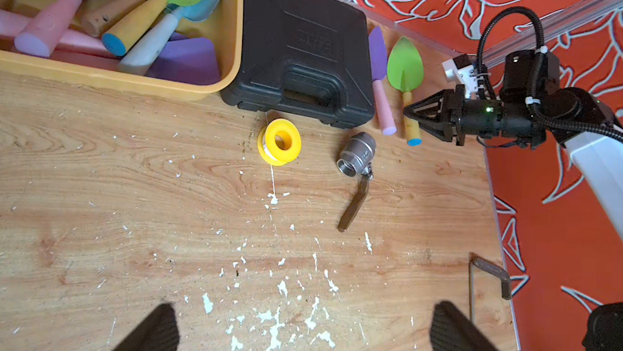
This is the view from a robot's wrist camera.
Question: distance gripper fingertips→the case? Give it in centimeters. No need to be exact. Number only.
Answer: 41

